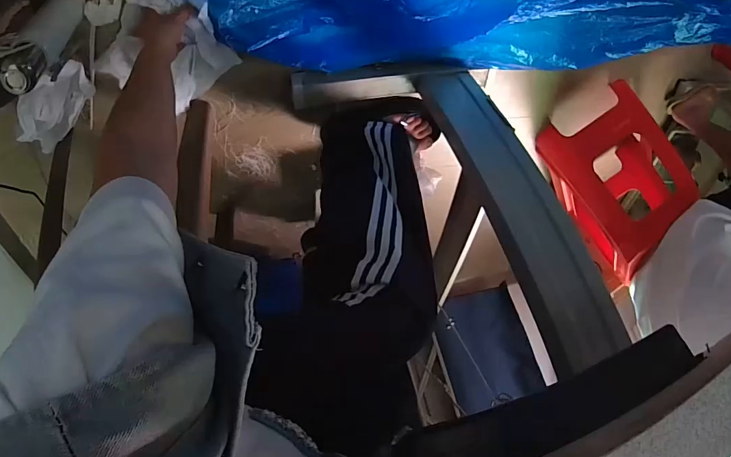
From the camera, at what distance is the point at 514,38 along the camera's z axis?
637 millimetres

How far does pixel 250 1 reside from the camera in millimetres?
523

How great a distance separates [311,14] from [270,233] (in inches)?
24.16

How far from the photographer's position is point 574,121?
0.995m

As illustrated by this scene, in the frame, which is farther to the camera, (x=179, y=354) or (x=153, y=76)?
(x=153, y=76)

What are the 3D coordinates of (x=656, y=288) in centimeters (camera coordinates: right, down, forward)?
(69.7, 15.5, 81.6)

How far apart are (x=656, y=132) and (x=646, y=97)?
0.207 metres

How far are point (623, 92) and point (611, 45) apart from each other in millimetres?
503

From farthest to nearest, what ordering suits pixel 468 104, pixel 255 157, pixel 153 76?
pixel 255 157 → pixel 468 104 → pixel 153 76

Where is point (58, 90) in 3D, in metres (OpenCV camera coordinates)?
(-0.539, -0.238, 0.568)

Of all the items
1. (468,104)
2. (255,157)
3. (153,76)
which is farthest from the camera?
(255,157)

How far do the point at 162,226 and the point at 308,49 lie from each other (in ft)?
1.445

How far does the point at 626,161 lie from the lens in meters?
1.188

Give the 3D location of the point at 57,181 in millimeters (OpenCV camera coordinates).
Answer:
(-547, -75, 601)

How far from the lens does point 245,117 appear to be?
78.4 cm

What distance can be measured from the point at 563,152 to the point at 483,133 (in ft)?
1.622

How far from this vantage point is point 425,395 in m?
1.128

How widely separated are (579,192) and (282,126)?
0.767m

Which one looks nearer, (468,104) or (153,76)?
(153,76)

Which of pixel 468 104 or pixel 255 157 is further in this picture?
pixel 255 157

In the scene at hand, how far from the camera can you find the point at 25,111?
54.2cm

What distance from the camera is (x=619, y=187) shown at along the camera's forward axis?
1210mm

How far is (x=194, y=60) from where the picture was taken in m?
0.651
